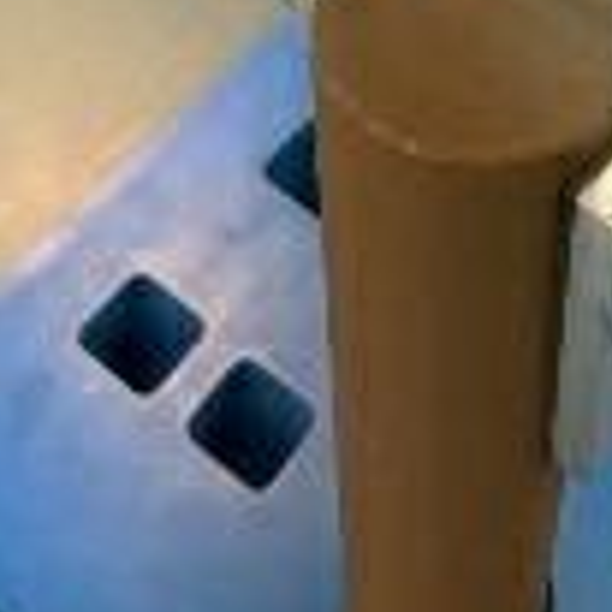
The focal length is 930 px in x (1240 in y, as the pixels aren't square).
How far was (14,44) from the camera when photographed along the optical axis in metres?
0.37

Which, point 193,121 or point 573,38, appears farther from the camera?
point 193,121

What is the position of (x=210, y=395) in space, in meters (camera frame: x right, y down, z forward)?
(-0.022, 0.016, 0.223)

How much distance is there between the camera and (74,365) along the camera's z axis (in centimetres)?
22.4

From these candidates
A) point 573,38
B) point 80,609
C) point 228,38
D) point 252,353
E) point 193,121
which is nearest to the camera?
point 573,38

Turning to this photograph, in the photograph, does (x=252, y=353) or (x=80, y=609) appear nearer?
(x=80, y=609)

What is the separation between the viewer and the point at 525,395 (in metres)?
0.13

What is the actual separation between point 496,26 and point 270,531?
11.1 centimetres

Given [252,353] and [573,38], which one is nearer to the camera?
[573,38]

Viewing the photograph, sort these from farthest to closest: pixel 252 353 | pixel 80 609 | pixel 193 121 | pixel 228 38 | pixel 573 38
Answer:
pixel 228 38 > pixel 193 121 > pixel 252 353 > pixel 80 609 > pixel 573 38

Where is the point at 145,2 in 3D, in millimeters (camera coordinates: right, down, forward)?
(-60, -86, 386)

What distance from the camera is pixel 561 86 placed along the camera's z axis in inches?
4.34

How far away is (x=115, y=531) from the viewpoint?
0.658 feet

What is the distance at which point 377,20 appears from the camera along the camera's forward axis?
0.12 m

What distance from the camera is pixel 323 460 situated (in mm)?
214

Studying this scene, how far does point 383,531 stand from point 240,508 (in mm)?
67

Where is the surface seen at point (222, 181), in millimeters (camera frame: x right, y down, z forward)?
(-21, -24, 261)

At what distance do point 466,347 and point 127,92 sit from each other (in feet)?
0.85

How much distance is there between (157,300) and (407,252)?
13.6cm

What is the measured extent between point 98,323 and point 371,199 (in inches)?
5.30

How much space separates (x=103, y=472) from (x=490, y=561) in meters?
0.10

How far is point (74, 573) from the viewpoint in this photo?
195mm

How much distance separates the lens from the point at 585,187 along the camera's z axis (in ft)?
0.35
